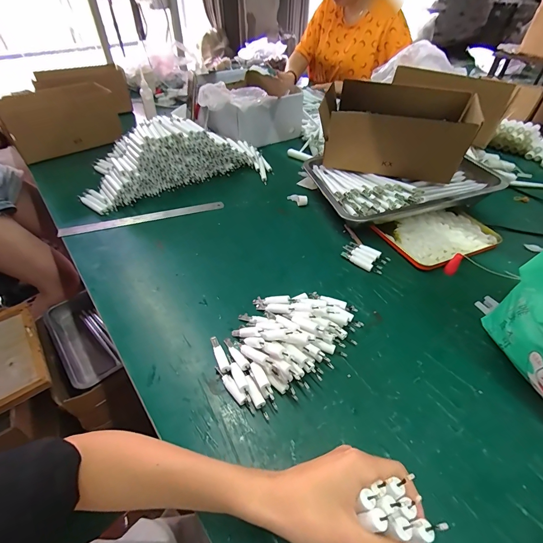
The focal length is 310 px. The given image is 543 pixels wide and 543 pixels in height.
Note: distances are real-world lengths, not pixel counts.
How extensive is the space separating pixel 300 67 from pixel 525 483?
1.658 meters

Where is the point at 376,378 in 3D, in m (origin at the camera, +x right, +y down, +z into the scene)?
(0.136, 0.138, 0.395)

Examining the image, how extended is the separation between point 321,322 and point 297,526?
9.08 inches

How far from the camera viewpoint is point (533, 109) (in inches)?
74.14

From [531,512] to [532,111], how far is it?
2.429m

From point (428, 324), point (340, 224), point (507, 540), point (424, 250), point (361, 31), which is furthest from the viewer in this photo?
point (361, 31)

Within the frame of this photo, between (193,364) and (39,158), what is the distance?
0.887 m

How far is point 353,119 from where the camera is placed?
23.63 inches

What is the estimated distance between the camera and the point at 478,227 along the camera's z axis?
61.9 centimetres

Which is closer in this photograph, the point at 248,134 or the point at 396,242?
the point at 396,242

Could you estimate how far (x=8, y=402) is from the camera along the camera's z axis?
664 millimetres

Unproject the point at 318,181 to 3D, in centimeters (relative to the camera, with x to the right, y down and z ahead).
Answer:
(10.3, -19.9, 67.6)

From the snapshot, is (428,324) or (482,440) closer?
(482,440)

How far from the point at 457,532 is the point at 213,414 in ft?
0.869

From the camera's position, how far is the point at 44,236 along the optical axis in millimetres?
1118

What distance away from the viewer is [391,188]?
0.634m

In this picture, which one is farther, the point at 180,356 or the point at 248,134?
the point at 248,134

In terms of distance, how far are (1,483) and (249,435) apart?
21.3cm

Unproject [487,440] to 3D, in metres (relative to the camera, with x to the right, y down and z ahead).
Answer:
(0.242, 0.189, 0.343)

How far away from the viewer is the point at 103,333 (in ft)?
3.136

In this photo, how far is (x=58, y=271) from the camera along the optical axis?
1007 millimetres

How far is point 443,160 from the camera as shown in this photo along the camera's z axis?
62.2 cm

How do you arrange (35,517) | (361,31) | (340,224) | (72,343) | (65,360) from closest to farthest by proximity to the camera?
(35,517) → (340,224) → (65,360) → (72,343) → (361,31)
